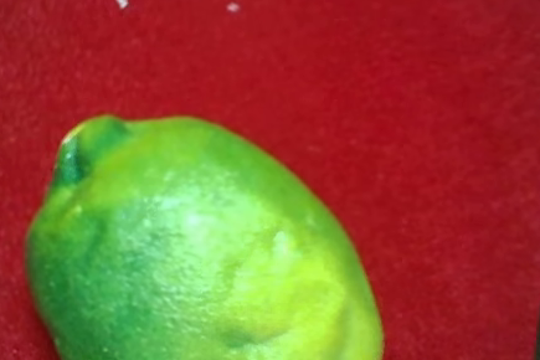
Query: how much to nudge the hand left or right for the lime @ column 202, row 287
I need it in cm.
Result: 0.9 centimetres to the left.
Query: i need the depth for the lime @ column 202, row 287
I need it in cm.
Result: ~13.3 centimetres.
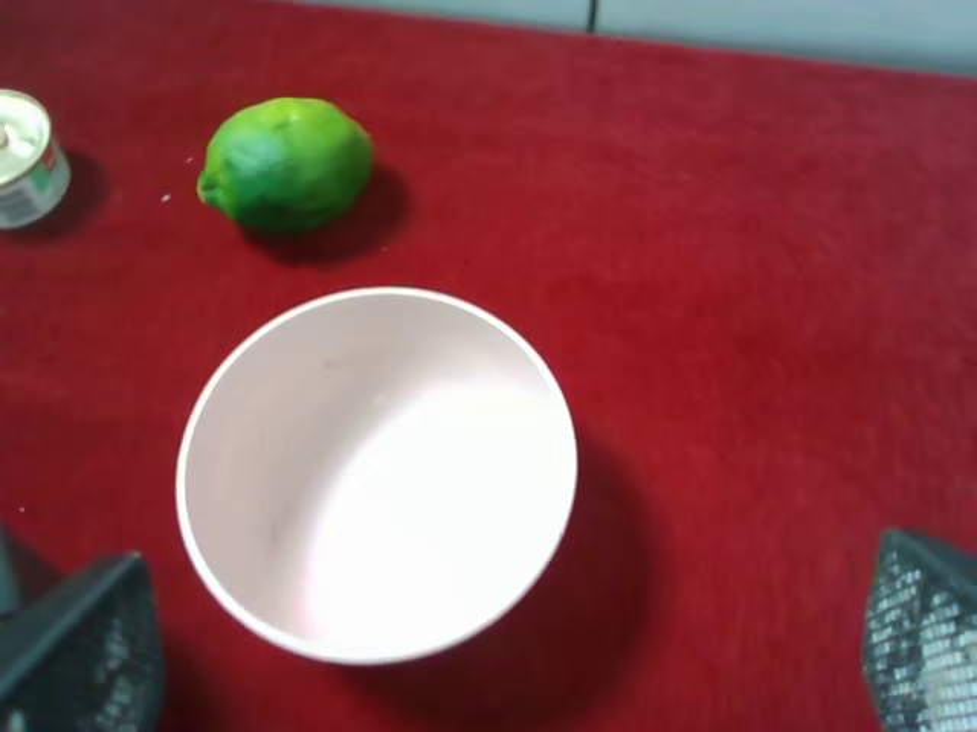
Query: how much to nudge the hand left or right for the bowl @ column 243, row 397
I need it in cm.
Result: 9.6 centimetres to the left.
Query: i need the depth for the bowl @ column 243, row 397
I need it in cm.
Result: ~37.9 centimetres.
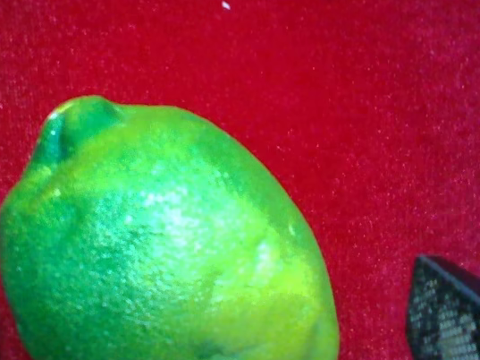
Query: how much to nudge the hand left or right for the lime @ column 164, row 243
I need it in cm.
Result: 0.8 centimetres to the left.
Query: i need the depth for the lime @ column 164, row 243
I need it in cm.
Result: ~9.1 centimetres.
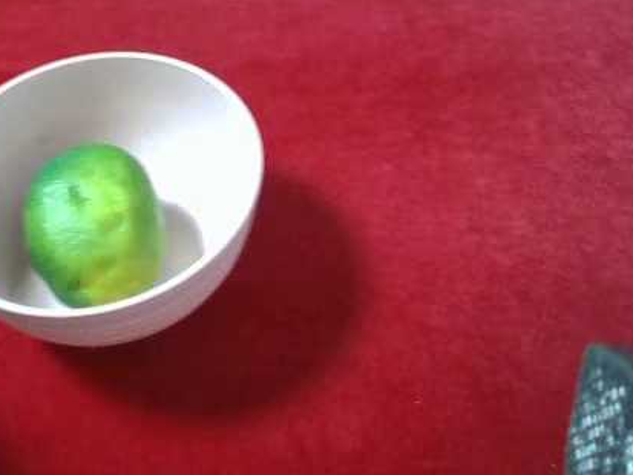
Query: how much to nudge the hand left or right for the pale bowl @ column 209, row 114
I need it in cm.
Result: 2.0 centimetres to the right.
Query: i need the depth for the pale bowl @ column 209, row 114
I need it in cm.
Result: ~44.3 centimetres.
